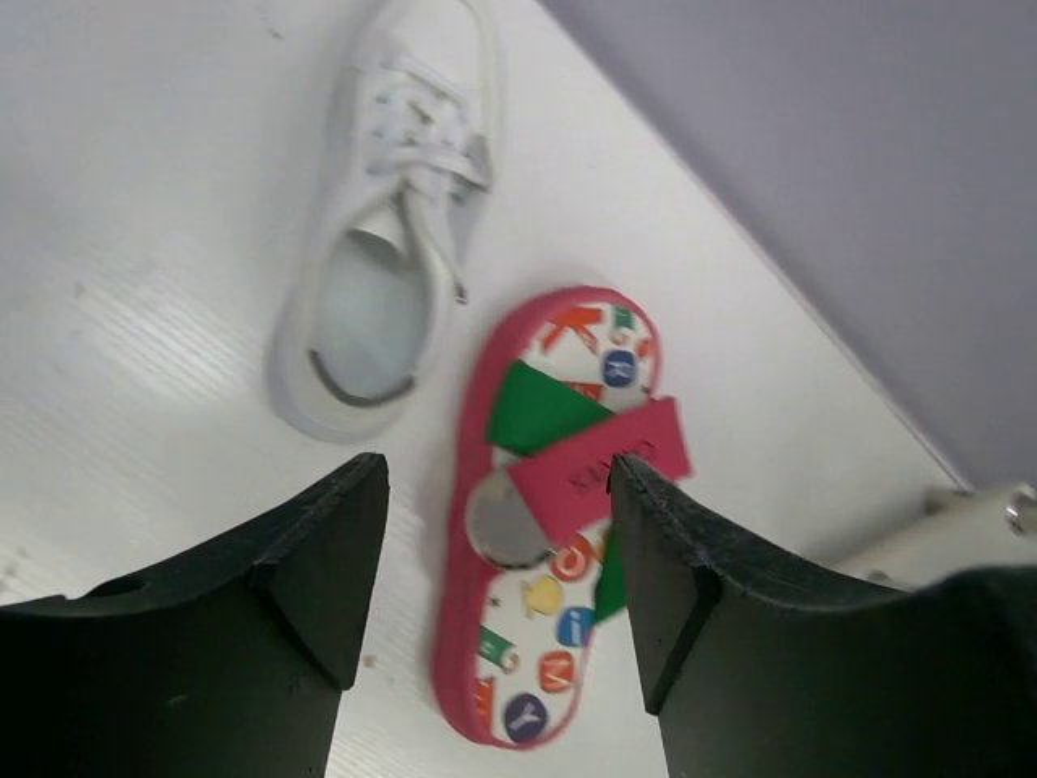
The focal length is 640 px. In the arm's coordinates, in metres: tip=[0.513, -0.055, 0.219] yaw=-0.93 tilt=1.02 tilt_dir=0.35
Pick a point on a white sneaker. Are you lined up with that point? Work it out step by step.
White sneaker: at (412, 128)
Spot straight below the gripper: (351, 452)
Error right in the image ≈ 0.013 m
Error up in the image ≈ 0.145 m
Image right, in the arm's axes = (cos(yaw), sin(yaw)) = (cos(-0.93), sin(-0.93)) = (0.598, -0.802)
Image up, in the arm's axes = (-sin(yaw), cos(yaw)) = (0.802, 0.598)
Move = error right × image right + error up × image up = 0.013 × (0.598, -0.802) + 0.145 × (0.802, 0.598) = (0.124, 0.076) m
Goal = tip + move = (0.513, -0.055) + (0.124, 0.076) = (0.637, 0.021) m
Distance to move = √(0.124² + 0.076²) = 0.145 m
Lined up (within 0.02 m)? 0.145 ≥ 0.02, so no
